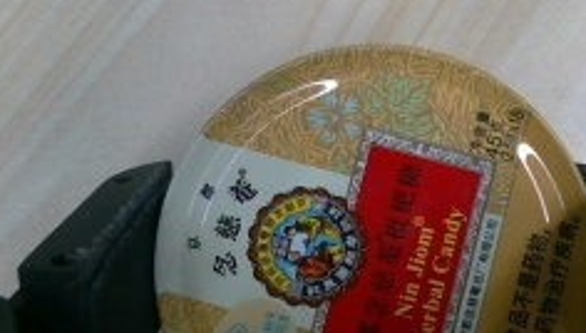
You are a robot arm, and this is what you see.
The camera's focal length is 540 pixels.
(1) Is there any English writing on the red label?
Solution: Yes, there is.
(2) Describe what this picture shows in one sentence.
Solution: A round gold and white Nin Jiom herbal candy tin with a red label is seen by black gripper parts, above a pale wood-grain surface.
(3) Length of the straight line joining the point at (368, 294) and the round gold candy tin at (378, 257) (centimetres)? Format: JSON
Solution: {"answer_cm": 0.6}
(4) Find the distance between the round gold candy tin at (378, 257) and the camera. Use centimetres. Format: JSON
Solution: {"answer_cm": 8.0}
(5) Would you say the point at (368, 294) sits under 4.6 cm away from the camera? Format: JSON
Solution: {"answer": false}
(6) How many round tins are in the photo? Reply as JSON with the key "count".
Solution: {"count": 1}
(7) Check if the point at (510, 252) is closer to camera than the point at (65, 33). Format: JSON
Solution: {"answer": true}
